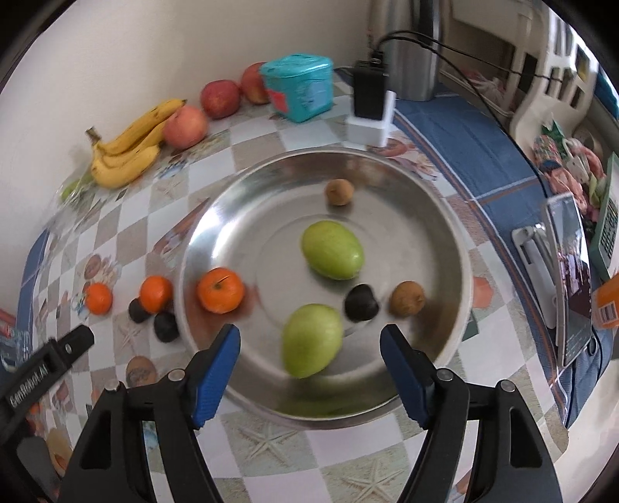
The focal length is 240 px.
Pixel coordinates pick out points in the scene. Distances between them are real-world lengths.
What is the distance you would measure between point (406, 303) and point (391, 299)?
0.045 feet

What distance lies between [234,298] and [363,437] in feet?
0.478

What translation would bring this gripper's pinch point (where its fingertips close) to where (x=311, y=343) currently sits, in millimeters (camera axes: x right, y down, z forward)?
(1, 11, 13)

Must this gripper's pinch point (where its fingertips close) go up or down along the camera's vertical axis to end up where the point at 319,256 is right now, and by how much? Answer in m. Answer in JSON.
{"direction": "up", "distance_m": 0.043}

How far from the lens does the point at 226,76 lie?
0.325 m

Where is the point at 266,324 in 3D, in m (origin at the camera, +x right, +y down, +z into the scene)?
(-0.034, 0.047, 0.185)

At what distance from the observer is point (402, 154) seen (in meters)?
0.242

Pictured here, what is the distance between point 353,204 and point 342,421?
0.600 ft

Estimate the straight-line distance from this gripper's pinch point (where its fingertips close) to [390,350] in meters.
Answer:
0.050

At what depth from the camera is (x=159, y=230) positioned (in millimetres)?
245

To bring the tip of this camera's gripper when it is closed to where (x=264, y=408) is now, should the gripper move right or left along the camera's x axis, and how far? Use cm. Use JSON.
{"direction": "left", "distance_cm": 2.9}

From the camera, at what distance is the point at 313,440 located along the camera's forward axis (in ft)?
0.470

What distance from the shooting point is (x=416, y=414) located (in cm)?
6.2

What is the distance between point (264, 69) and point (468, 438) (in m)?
0.454

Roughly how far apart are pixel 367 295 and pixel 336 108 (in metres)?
0.288

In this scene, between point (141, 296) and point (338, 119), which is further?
point (338, 119)

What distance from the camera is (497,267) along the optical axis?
0.172 meters

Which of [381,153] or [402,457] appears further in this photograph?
[381,153]

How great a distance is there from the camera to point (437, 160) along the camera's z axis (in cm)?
23.1

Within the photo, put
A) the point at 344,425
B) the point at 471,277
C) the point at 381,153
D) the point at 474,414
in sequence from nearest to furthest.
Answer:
the point at 474,414
the point at 344,425
the point at 471,277
the point at 381,153

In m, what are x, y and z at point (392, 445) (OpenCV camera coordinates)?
(0.063, 0.134, 0.132)

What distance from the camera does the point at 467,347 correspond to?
152 mm

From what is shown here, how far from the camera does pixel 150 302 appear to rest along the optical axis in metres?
0.177

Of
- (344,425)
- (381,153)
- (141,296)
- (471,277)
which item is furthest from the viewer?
(381,153)

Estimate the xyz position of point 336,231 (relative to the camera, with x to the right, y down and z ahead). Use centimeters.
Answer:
(2.0, -2.5, 17.0)

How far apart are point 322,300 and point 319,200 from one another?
9.9cm

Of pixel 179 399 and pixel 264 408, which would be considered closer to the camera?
pixel 179 399
